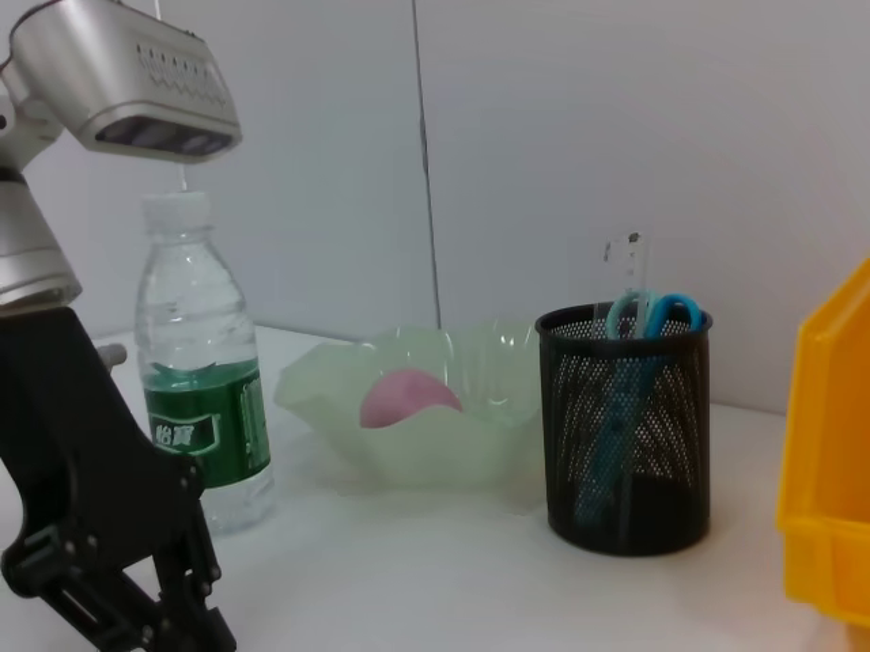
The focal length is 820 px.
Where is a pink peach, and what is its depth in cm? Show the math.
Location: (405, 400)
Edges: (362, 405), (446, 387)
Size in pixels = √((446 − 362)² + (405 − 387)²) = 86 px
Real size ≈ 5.2 cm
Depth = focal length × real size / size in pixels = 820 × 5.2 / 86 = 49.6 cm
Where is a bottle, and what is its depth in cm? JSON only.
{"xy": [201, 393], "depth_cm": 41.3}
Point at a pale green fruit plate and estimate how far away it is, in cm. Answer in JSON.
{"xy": [449, 433], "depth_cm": 42.6}
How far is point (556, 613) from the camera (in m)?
0.341
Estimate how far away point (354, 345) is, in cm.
59.1
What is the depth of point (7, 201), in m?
0.289
